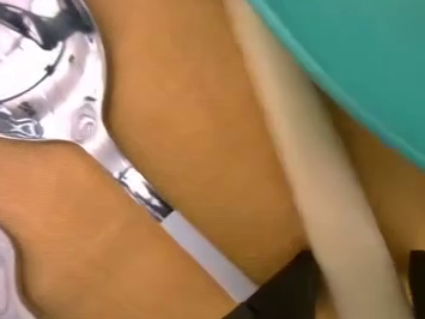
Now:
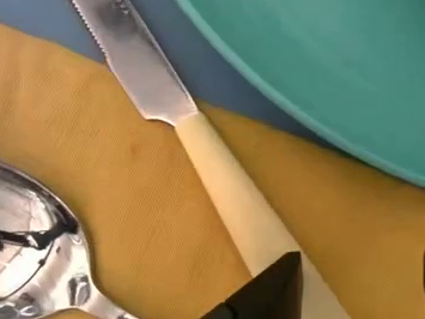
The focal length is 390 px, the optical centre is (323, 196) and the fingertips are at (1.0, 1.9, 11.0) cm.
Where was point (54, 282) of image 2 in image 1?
[61, 100]
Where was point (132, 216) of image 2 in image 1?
[165, 58]
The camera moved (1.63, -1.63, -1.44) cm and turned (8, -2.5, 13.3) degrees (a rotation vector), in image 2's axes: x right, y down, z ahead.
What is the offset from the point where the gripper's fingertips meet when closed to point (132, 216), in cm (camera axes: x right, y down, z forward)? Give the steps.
In image 1: (165, 58)
Lens distortion: small
With the camera's turn undone = (165, 58) rotated by (-8, 2.5, -13.3) degrees = (169, 154)
Parallax in y = 154 − 216 = -62 px
Pixels from centre = 154 − 196 = -42 px
Depth = (focal length × move down − pixels from centre × move ahead) ÷ parallax = (390 × (-1.63) − (-42) × (-1.44)) ÷ (-62) = (-635.7 − 60.48) ÷ (-62) = -696.18 ÷ (-62) = 11.2 cm
Right of the camera = (x − centre x) × depth ÷ focal length = (132 − 323) × 11.2 ÷ 390 = -5.5 cm
Down from the camera = (y − centre y) × depth ÷ focal length = (216 − 196) × 11.2 ÷ 390 = 0.6 cm
Offset = (right, down, depth) − fingertips = (-5.5, 0.6, 11.2) − (1.0, 1.9, 11.0) = (-6.5, -1.3, 0.2) cm
If I closed now, would that point be between the fingertips? no
